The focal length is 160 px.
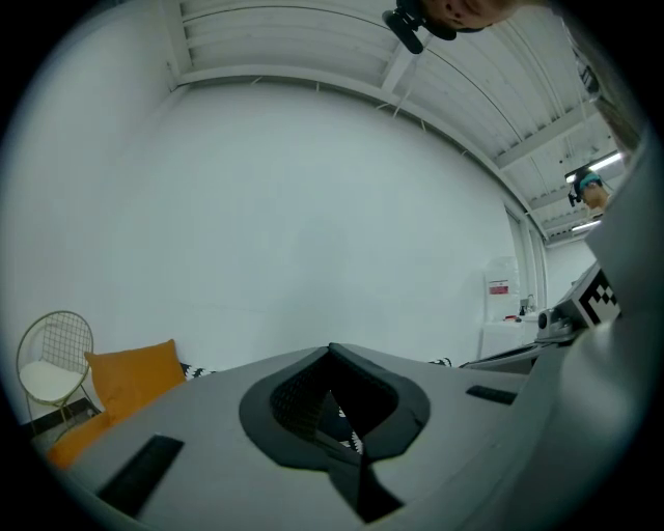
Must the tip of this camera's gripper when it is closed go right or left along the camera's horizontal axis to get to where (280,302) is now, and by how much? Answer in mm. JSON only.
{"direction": "left", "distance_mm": 225}

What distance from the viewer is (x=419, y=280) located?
0.821m

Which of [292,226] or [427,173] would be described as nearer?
[292,226]

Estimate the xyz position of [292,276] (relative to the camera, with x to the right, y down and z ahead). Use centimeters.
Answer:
(-17.4, 4.4, 66.0)

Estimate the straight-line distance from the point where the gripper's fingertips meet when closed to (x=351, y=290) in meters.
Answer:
0.612

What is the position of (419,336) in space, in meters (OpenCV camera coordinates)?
(0.487, 0.394, 0.767)

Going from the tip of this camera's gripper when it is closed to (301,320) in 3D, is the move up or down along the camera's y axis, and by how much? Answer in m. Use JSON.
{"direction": "down", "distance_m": 0.180}

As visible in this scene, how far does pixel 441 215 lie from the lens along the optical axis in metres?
0.970

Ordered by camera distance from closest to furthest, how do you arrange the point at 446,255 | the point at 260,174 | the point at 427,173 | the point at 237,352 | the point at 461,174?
the point at 237,352, the point at 260,174, the point at 446,255, the point at 427,173, the point at 461,174

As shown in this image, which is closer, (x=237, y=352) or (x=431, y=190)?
(x=237, y=352)

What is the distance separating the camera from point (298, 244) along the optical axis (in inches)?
27.08

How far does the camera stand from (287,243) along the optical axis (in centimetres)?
67.7

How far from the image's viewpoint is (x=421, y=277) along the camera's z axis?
0.829 meters

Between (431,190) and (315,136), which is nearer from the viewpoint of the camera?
(315,136)

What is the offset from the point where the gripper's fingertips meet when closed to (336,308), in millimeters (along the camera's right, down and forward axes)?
(11, 136, 574)

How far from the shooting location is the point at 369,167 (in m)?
0.874

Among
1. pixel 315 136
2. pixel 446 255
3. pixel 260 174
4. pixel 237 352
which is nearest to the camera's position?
pixel 237 352

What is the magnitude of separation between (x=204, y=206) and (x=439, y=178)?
1.627 m

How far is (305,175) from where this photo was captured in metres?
0.754

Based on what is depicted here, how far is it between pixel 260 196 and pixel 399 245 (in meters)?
0.764

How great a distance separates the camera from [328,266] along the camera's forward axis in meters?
0.706

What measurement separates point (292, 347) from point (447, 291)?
96.5cm

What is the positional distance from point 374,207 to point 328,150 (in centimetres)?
45.2

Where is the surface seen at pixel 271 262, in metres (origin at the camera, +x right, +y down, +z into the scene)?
(-0.262, -0.014, 0.646)

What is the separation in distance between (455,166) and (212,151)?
2.080 metres

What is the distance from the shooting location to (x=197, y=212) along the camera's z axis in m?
0.587

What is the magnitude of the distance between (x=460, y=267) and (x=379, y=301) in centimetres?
72.8
